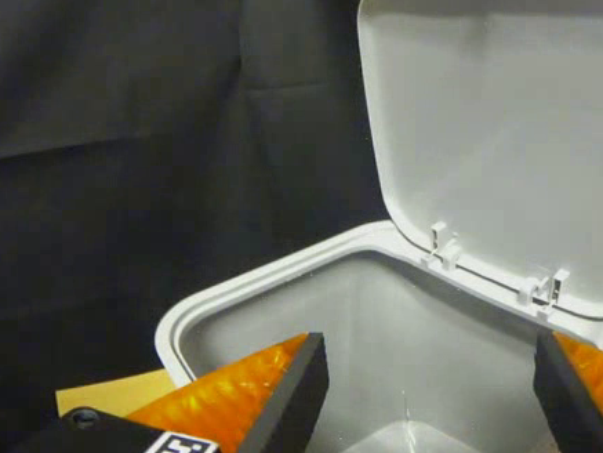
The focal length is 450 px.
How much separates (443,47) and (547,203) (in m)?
0.101

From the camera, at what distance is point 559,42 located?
13.4cm

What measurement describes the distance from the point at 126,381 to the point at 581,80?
61.2 cm

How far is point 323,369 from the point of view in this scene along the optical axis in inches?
5.92

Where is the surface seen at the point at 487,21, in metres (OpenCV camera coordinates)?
(0.077, -0.101, 0.158)

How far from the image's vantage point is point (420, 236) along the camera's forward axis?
0.277 m

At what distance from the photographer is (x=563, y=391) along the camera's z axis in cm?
10.1

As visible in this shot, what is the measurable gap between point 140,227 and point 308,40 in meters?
0.436

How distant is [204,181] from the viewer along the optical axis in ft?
2.454

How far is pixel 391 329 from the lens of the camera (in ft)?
1.104

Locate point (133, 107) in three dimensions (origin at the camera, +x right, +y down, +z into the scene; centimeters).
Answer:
(-28.2, -20.0, 65.0)

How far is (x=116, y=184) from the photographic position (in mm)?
674

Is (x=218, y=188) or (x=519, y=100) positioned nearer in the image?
(x=519, y=100)

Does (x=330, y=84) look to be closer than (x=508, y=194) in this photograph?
No

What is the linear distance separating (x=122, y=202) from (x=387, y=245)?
540 mm

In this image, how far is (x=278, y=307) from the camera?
285 millimetres

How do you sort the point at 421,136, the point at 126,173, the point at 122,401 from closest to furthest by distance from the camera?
the point at 421,136
the point at 122,401
the point at 126,173

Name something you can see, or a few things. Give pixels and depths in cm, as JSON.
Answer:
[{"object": "lid", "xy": [531, 126], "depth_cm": 16.8}]
